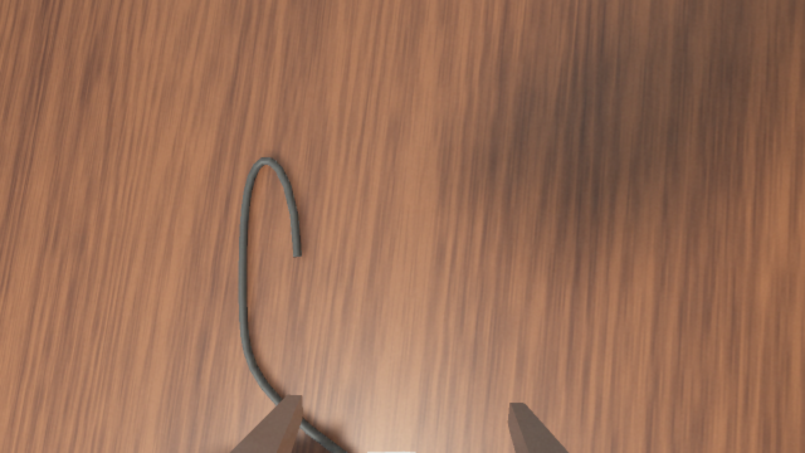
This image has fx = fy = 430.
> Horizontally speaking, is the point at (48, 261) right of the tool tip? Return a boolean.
false
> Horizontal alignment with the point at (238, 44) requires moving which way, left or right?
left
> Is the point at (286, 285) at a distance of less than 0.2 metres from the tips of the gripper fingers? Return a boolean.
true
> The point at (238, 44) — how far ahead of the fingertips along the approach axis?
16.4 centimetres in the pointing direction.
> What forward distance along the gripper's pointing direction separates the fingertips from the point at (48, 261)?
Looks like 13.9 centimetres.
